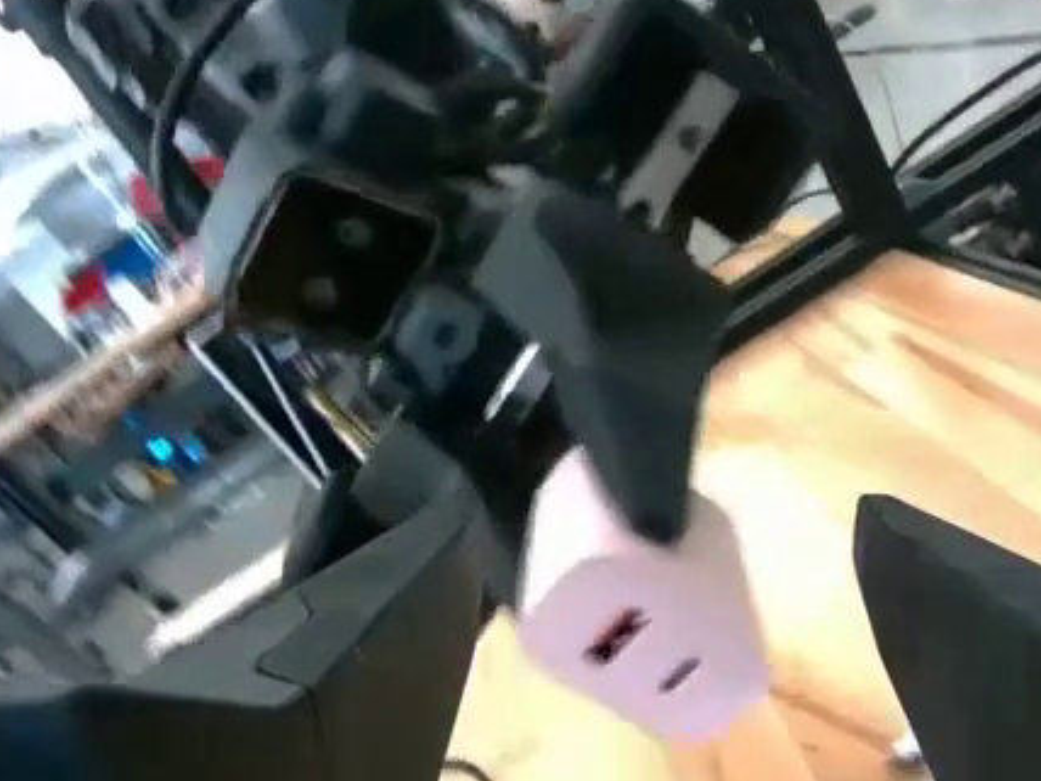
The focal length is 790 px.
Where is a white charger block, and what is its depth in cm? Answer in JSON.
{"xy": [638, 628], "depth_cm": 12.9}
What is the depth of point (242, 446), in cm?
347.9
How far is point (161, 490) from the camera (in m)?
3.494
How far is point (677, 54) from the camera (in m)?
0.175
